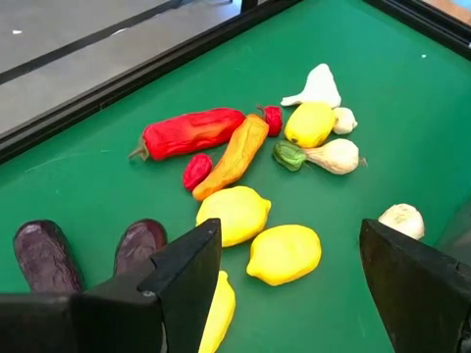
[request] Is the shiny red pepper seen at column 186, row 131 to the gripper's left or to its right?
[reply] Left
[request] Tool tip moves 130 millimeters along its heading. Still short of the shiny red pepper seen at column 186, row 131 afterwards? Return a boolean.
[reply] True
